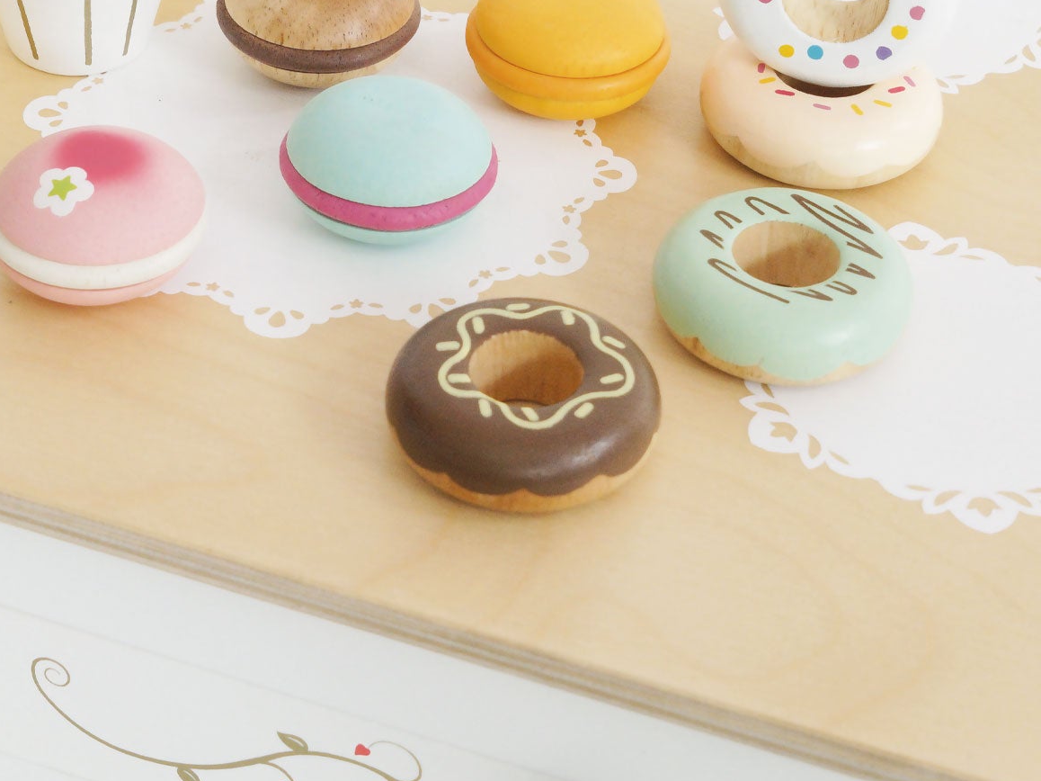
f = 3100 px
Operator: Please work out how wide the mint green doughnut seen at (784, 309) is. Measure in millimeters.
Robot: Approximately 56 millimeters.
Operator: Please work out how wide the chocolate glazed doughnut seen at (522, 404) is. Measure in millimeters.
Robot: Approximately 56 millimeters.
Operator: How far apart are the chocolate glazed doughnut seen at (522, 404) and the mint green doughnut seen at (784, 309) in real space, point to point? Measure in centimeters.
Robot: My estimate is 6.0 centimeters.
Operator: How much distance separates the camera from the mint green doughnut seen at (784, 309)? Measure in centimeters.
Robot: The camera is 65.9 centimeters from the mint green doughnut seen at (784, 309).
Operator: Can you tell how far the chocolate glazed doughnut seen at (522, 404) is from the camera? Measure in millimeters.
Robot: 655 millimeters, roughly.
